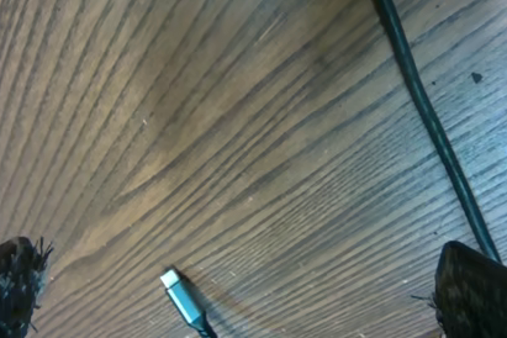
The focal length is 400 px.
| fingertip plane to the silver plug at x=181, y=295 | 7.6 centimetres |
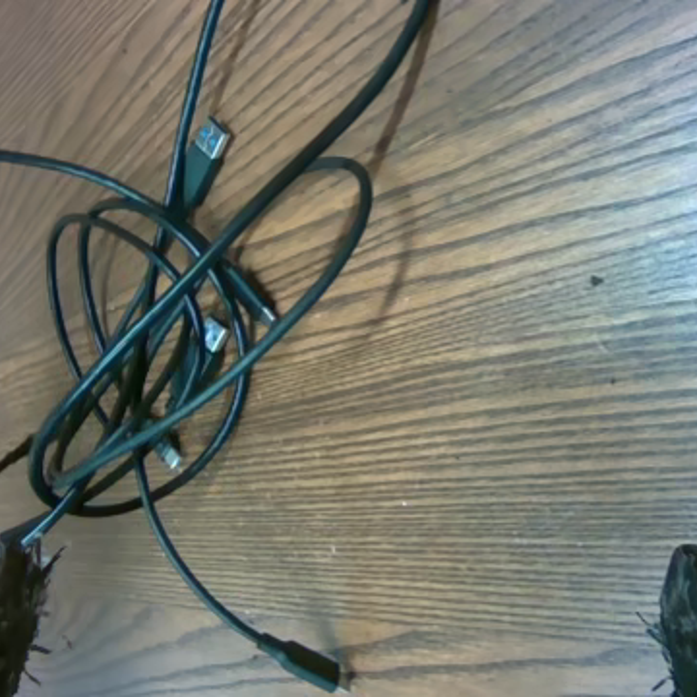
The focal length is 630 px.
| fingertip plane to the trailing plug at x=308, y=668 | 10.4 centimetres |
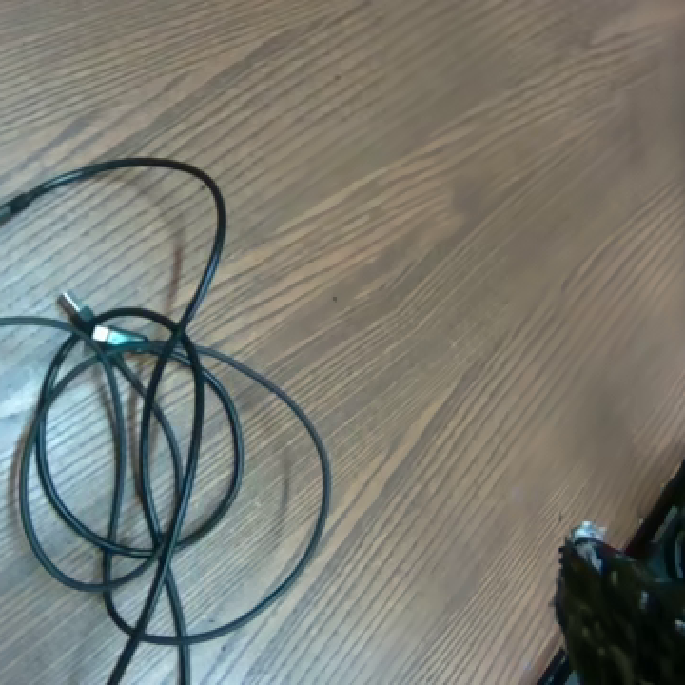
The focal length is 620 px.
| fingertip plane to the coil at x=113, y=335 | 23.8 centimetres |
